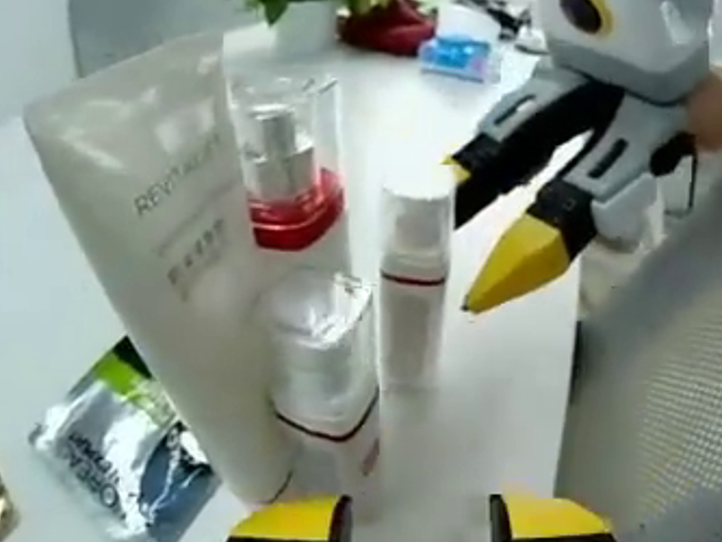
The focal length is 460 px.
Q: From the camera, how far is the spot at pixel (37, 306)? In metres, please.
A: 0.297m
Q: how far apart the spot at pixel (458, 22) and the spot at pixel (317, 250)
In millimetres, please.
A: 761mm
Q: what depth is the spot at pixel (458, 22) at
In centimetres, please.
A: 73.4cm
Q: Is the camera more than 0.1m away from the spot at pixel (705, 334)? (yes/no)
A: yes
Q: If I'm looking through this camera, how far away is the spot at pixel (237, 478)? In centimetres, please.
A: 14.4cm
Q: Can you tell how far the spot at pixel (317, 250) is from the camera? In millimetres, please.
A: 145mm
